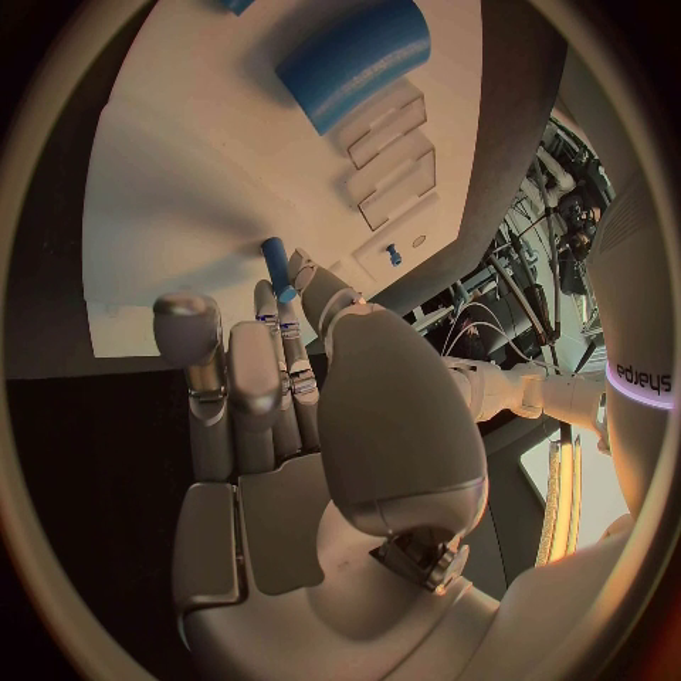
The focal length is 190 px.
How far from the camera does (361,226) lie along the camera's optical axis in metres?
0.177

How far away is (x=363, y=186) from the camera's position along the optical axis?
11.9cm

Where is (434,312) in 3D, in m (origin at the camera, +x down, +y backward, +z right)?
(-0.183, -1.488, 0.845)

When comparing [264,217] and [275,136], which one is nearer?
[275,136]

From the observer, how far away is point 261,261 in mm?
158

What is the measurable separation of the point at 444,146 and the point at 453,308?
1.542 metres

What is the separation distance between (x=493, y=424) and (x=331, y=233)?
12.212 feet

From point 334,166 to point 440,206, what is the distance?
0.157 m

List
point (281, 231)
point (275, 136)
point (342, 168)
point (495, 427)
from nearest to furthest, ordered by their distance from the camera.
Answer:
point (275, 136) < point (342, 168) < point (281, 231) < point (495, 427)

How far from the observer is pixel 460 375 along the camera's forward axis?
0.312 m

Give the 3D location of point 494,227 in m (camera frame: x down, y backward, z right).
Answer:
(-0.206, -0.318, 0.365)

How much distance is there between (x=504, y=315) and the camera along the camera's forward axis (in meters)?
1.097

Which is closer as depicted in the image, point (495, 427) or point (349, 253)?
point (349, 253)

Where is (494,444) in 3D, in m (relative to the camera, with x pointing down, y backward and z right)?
(1.275, -2.122, 2.406)

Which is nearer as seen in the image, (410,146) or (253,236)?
(410,146)

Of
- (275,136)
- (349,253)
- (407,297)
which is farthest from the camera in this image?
(407,297)

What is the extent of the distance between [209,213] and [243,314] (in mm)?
126

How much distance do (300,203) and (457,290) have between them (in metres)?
1.451

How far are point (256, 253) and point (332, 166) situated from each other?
8.3cm

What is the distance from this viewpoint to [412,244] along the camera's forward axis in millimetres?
239

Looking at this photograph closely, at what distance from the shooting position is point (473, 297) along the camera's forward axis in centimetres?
126.9

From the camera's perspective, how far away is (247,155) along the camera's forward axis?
8.0 cm

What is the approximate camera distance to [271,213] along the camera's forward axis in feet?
0.401
